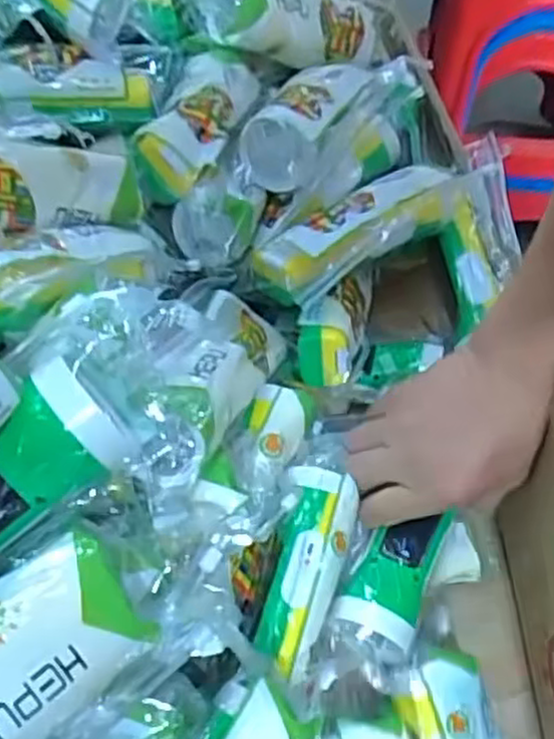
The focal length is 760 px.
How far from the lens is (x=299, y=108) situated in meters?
0.562

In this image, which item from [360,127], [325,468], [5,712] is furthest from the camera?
[360,127]

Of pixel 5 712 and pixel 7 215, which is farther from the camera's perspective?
pixel 7 215

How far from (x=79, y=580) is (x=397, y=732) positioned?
10.07 inches

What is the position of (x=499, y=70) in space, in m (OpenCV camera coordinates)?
(0.379, -0.497, 1.376)

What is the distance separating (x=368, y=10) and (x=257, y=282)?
34.1 cm

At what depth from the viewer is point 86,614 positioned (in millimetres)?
265

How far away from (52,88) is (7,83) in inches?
1.10

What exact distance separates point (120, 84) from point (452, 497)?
0.342m

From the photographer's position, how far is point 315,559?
44.3cm

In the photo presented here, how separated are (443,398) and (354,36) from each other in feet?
1.316

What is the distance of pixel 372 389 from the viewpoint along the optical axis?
22.55 inches

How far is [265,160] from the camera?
55.9 cm

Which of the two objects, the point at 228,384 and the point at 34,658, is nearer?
the point at 34,658

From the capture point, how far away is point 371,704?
0.445 meters

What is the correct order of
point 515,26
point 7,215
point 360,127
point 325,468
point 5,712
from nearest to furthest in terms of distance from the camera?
point 5,712, point 7,215, point 325,468, point 360,127, point 515,26

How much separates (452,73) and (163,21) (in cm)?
88.9

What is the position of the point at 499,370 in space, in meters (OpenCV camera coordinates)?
(0.123, 0.002, 0.423)

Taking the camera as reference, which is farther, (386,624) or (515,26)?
(515,26)

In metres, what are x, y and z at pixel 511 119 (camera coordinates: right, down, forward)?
(0.577, -0.599, 1.970)

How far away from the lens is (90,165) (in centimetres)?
45.3

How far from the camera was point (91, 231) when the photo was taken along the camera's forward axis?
45.0 centimetres

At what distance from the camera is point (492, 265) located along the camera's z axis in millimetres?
584
